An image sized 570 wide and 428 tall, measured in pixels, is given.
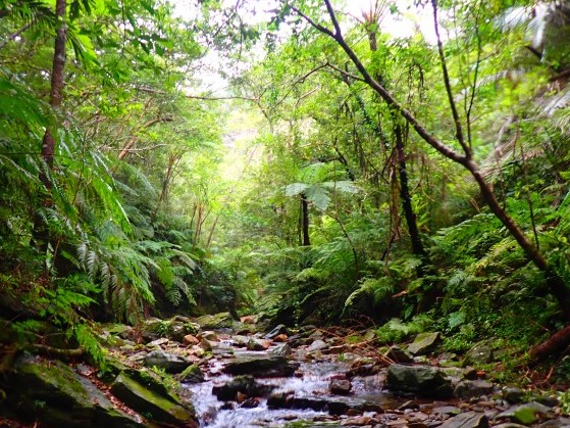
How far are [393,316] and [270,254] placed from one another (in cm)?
360

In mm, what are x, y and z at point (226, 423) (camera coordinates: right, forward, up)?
(-563, 3976, -2009)

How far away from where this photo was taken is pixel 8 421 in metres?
2.33

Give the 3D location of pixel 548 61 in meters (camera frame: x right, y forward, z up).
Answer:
(3.08, 5.07, 1.79)

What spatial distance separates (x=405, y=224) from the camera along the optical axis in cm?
794

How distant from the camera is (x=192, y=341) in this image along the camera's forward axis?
7374mm

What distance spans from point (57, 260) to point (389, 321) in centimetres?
534

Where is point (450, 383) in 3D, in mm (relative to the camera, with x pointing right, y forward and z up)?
(1626, 4207, -1673)

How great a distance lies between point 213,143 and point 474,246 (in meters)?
7.91

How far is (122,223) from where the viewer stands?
409 cm

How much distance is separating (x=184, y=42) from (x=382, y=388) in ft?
18.8

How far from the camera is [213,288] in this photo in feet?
42.3

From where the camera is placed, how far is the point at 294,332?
8.94 meters

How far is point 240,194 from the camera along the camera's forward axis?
14226 millimetres

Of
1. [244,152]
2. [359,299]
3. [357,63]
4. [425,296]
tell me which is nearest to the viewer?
[357,63]

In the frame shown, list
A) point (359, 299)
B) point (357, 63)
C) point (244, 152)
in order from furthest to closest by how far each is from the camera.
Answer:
1. point (244, 152)
2. point (359, 299)
3. point (357, 63)

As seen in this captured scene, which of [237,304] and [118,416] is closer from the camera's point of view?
[118,416]

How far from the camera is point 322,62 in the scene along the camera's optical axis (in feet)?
20.2

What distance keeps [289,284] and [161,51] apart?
8.18 m

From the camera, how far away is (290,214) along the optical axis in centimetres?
1173

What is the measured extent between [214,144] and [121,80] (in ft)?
26.7

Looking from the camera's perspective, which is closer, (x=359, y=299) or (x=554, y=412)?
(x=554, y=412)

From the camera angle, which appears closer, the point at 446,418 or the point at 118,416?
the point at 118,416
